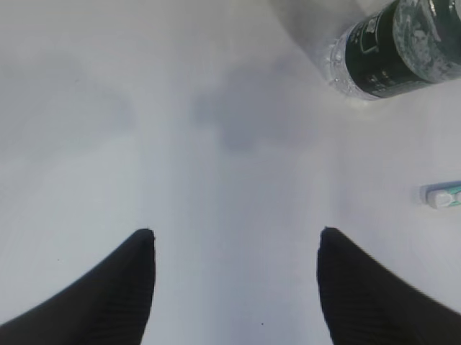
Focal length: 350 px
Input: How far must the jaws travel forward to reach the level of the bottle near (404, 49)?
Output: 10.8 cm
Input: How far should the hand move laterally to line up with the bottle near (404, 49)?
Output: 9.4 cm right
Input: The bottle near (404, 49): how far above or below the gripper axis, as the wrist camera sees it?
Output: 5.9 cm up
